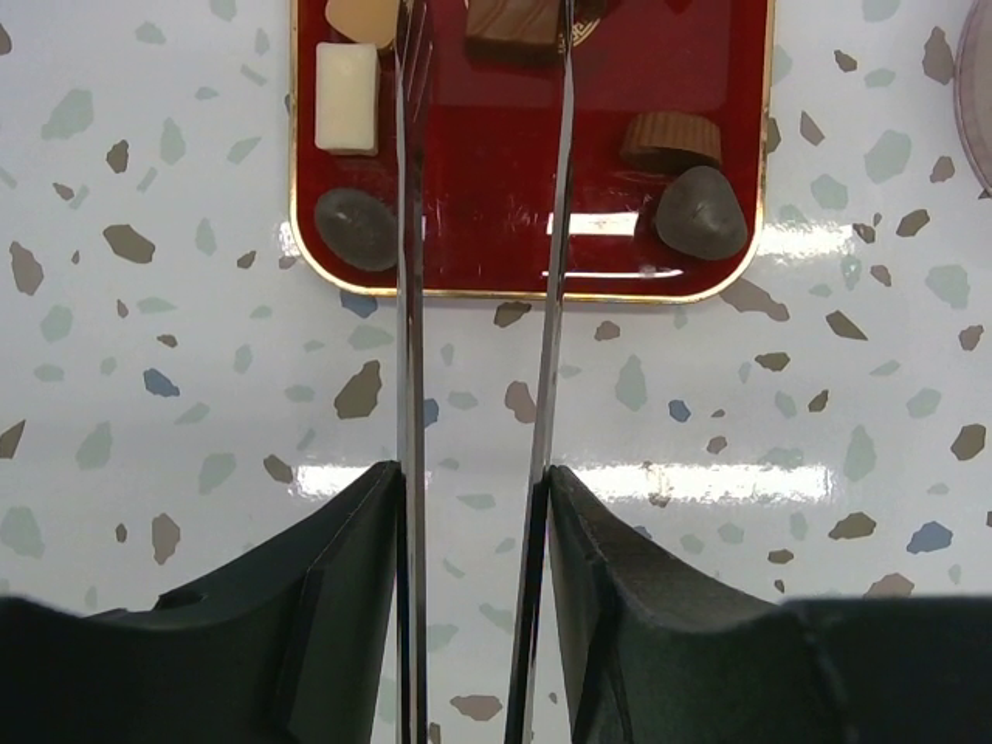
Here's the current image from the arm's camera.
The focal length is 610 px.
Q: Would pulling the white bar seen at column 346, row 96 to the left bring it closer to the centre of the photo?
[a] yes
[b] no
A: b
Q: From the camera's view, which way would the ribbed brown cup seen at column 670, row 137 have to be slid to move it toward the gripper, left or right?
[a] right
[b] left
A: b
Q: Someone meant to say 'the right one' of the ribbed brown cup seen at column 670, row 137 and the white bar seen at column 346, row 96, as the camera sees them, but said 'the left one' by mistake. Which did they intend, the ribbed brown cup seen at column 670, row 137 or the white bar seen at column 346, row 96?
[a] the ribbed brown cup
[b] the white bar
A: a
